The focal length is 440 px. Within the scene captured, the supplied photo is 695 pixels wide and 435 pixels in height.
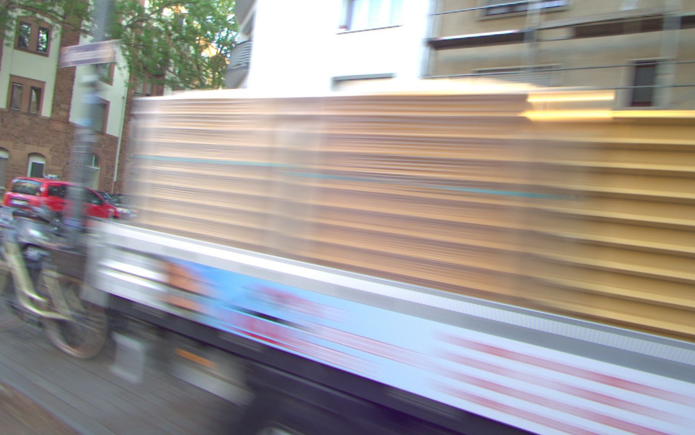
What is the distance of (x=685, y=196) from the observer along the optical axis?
1342 millimetres

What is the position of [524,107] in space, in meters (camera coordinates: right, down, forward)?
(0.65, -0.39, 1.63)

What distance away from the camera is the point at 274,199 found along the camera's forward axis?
89.1 inches

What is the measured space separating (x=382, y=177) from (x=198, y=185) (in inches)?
45.6

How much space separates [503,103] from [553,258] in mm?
575

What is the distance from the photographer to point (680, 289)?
142 centimetres

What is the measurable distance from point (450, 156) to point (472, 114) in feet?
0.55

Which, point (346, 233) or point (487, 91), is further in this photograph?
point (346, 233)

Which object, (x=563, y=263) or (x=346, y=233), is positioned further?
(x=346, y=233)

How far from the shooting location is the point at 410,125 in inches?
73.0

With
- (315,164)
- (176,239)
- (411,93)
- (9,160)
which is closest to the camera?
(411,93)

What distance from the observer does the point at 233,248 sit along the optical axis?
236 centimetres

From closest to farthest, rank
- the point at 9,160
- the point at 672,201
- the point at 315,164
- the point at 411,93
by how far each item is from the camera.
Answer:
the point at 672,201
the point at 411,93
the point at 315,164
the point at 9,160

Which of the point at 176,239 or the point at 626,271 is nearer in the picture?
the point at 626,271

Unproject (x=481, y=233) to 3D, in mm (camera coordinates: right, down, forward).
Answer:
(507, 57, 1668)

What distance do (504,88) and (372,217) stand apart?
0.73 meters

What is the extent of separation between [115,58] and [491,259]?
378cm

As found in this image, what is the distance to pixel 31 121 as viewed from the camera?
2872 cm

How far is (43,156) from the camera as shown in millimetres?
29646

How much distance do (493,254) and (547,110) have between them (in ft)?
1.86

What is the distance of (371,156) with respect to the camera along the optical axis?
198 centimetres

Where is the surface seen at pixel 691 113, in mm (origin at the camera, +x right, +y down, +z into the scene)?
(1038, -301, 1338)

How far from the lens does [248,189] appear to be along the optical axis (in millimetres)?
2335
